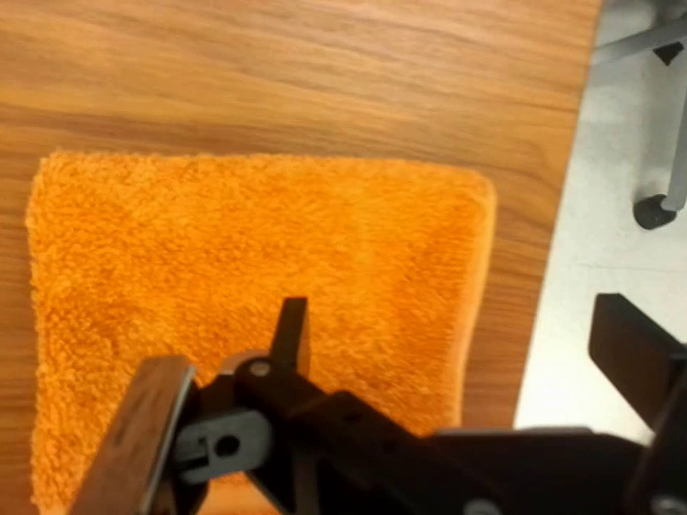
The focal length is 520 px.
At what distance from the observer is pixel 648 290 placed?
1.204 metres

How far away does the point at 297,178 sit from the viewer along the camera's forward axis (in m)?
0.224

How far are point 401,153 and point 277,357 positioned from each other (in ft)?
0.465

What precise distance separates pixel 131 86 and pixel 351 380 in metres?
0.157

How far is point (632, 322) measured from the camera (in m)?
0.137

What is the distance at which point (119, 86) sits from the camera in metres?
0.210

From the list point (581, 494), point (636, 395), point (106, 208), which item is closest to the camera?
point (581, 494)

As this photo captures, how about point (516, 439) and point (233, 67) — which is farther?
point (233, 67)

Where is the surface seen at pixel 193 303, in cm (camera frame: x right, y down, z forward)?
(-6.5, 2.0, 22.9)

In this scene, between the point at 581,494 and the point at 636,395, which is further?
the point at 636,395

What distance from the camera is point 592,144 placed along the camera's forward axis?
1107mm

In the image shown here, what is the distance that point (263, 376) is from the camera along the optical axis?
0.113m

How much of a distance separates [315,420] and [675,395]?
0.066 metres

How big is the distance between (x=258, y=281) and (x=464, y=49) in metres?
0.138

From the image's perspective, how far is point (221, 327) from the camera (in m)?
0.231

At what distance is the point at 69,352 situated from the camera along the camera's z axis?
22.2 centimetres

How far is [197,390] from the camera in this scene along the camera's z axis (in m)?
0.114

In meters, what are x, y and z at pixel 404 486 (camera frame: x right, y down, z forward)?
(0.009, 0.032, 0.073)

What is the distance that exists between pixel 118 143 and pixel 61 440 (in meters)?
0.130

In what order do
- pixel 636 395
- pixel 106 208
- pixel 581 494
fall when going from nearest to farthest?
pixel 581 494 → pixel 636 395 → pixel 106 208

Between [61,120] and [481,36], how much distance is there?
0.179 meters

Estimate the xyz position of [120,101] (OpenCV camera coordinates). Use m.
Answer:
(-0.088, -0.062, 0.211)

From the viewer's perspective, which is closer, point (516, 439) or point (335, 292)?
point (516, 439)
